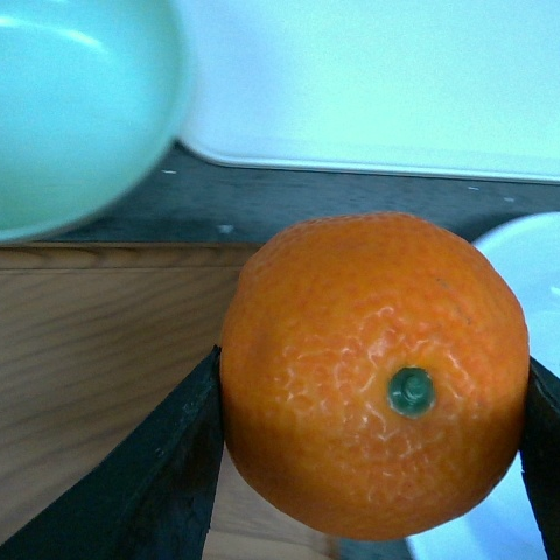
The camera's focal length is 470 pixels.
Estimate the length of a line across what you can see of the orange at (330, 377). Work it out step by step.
True size ~ 5.9 cm
Edge pixels: (221, 377), (527, 377)
Size in pixels = 527 - 221 = 306 px
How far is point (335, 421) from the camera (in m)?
0.08
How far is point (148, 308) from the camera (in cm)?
18.7
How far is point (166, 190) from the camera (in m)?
0.21
